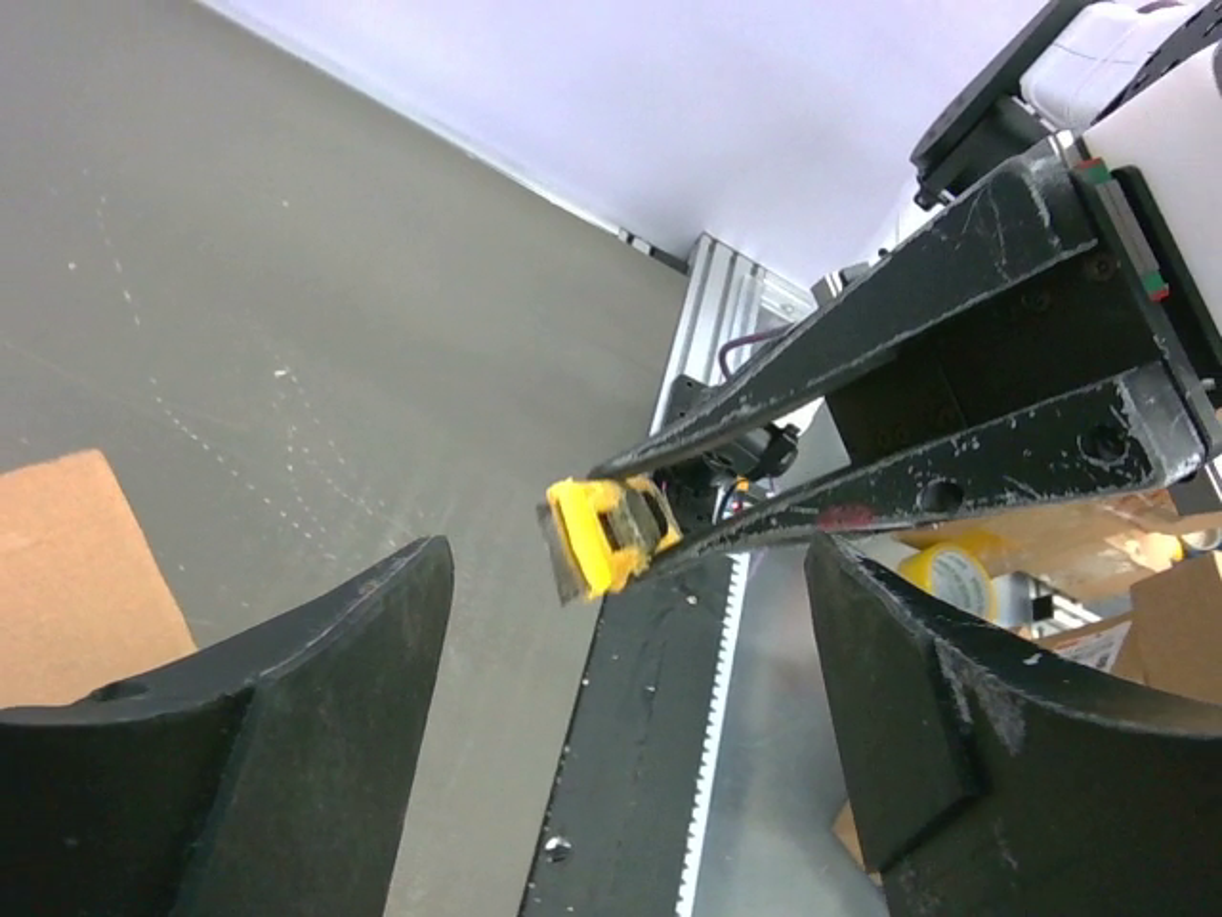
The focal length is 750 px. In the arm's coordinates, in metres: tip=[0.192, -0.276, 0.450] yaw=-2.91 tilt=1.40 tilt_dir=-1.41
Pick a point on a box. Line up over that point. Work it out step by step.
Box: at (90, 619)
Where the gripper would land: (621, 558)
Offset right in the picture ≈ -0.124 m
Offset up in the picture ≈ 0.017 m, ignoring height (the point only appears below the landing spot because of the viewpoint)
Picture right, in the arm's axes = (cos(yaw), sin(yaw)) = (cos(-2.91), sin(-2.91)) = (-0.973, -0.230)
Picture up, in the arm's axes = (-sin(yaw), cos(yaw)) = (0.230, -0.973)
Move = offset right × picture right + offset up × picture up = -0.124 × (-0.973, -0.230) + 0.017 × (0.230, -0.973) = (0.125, 0.012) m
Goal = tip + move = (0.192, -0.276) + (0.125, 0.012) = (0.317, -0.264) m
Distance to move = √(0.125² + 0.012²) = 0.126 m
Lined up before moving (within 0.02 m)? 0.126 ≥ 0.02, so no
